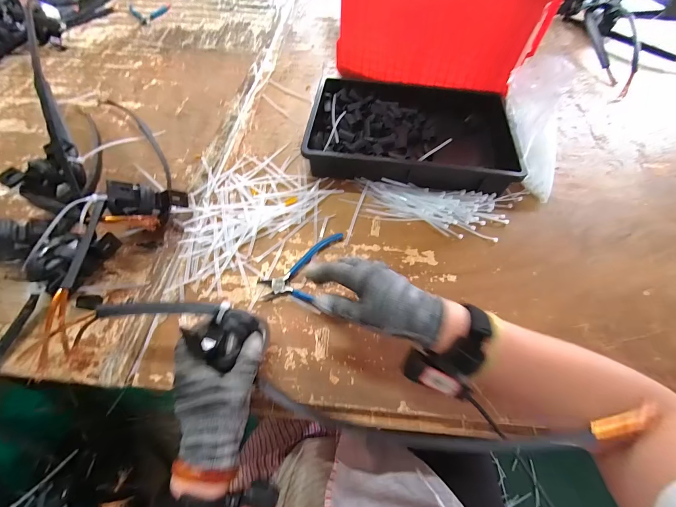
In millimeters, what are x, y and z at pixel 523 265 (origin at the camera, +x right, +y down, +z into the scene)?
(284, 18, 462)

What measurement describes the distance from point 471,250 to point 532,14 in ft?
1.283

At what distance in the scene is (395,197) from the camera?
51.6cm

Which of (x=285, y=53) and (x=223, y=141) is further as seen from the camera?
(x=285, y=53)

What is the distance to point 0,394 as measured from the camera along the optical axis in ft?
2.126

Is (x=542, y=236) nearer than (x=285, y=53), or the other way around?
(x=542, y=236)

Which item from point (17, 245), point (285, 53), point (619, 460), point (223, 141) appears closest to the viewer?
point (619, 460)

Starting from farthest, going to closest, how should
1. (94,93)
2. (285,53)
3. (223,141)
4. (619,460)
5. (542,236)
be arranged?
1. (285,53)
2. (94,93)
3. (223,141)
4. (542,236)
5. (619,460)

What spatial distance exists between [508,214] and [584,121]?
37.2 centimetres

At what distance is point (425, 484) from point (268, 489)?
0.253 meters

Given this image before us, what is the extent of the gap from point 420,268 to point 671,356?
0.344 metres

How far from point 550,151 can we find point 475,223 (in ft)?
0.675

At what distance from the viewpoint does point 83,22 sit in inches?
32.66

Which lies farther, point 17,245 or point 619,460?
point 17,245

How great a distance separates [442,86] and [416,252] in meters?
0.407

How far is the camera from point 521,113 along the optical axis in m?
0.534

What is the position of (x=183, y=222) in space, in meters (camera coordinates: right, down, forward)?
(-0.244, -0.048, 0.473)

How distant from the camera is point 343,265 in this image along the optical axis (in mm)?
332

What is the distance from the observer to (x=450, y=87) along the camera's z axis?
63.5cm

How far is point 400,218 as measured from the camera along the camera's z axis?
1.648 ft

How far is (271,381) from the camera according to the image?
36.5cm

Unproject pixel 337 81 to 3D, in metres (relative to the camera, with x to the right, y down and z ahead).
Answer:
(-0.002, -0.357, 0.624)

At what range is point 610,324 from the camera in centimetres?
41.1
